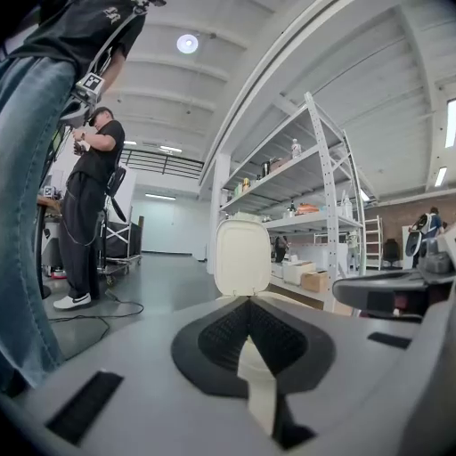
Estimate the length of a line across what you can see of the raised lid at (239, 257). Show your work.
Physical size: about 17.4 cm
Opposite edges: (215, 257), (270, 257)
Size in the image = 270 - 215 = 55 px
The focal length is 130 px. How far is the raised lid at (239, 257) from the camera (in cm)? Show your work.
Distance = focal length * physical size / size in the image = 130 * 17.4 / 55 = 41.1 cm
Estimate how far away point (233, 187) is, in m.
2.240
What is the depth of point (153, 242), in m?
4.170
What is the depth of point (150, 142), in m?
4.778
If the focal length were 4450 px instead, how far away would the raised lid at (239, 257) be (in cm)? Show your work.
Distance = focal length * physical size / size in the image = 4450 * 17.4 / 55 = 1407.8 cm
